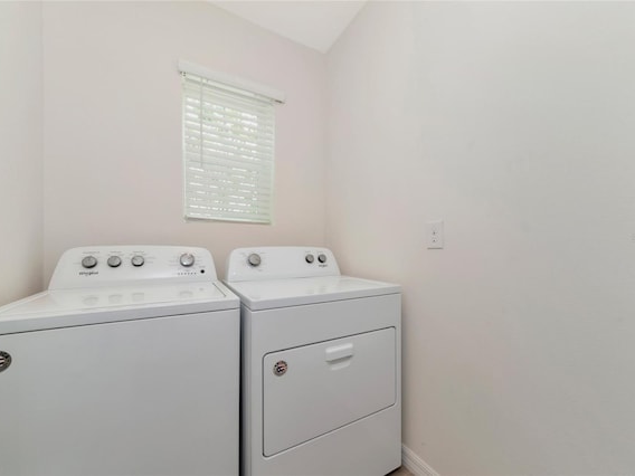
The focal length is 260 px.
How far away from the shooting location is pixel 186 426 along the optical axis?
2.50 ft

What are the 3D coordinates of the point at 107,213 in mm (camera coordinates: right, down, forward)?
(-1063, -122, 1287)

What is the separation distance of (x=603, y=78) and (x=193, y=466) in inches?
61.6

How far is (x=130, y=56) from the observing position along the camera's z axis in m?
1.34

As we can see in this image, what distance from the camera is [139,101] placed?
135 centimetres

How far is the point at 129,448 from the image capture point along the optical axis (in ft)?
2.28

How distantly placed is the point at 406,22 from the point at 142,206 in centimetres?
163

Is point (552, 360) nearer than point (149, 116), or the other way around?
point (552, 360)

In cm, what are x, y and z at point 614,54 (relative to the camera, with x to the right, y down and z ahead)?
(75, -46, 66)

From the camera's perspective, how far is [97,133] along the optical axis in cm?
127

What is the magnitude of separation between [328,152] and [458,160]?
3.50 ft

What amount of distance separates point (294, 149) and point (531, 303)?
155 cm

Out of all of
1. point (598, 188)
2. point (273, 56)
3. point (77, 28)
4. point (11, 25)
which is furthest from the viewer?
point (273, 56)

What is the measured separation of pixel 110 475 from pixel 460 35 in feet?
6.03

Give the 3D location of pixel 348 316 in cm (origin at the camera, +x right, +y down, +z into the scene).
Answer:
(12, 31, 100)

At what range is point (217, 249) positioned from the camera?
1560 millimetres

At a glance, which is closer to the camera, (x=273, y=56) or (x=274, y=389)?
(x=274, y=389)

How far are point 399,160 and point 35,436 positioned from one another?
5.05 feet

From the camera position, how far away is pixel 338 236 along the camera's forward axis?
5.81ft

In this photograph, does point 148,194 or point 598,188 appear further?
point 148,194

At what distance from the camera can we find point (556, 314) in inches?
29.7

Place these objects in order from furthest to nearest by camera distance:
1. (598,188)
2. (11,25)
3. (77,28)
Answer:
(77,28) > (11,25) > (598,188)

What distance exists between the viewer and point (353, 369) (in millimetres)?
1015
